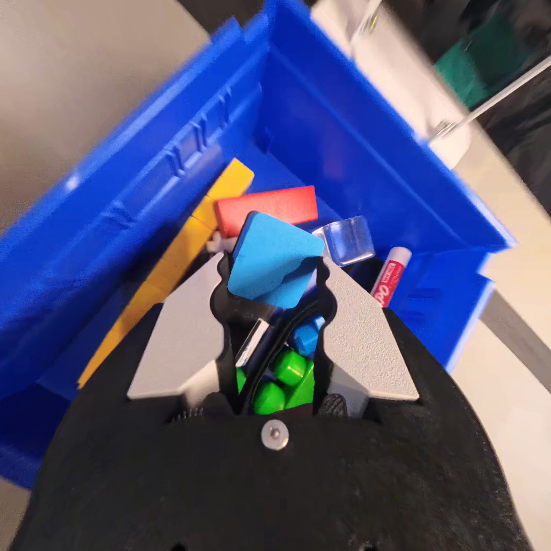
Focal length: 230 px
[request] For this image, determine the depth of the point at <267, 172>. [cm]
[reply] 21.8 cm.
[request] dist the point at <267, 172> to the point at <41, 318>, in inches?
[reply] Around 7.6 in.
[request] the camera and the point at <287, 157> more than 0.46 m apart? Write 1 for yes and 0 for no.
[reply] 0
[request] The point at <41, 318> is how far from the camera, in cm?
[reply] Roughly 12.8 cm from the viewpoint.
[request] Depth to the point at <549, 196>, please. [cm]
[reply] Somewhere near 164.9 cm.
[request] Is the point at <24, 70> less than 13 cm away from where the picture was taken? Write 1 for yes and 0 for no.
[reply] 0
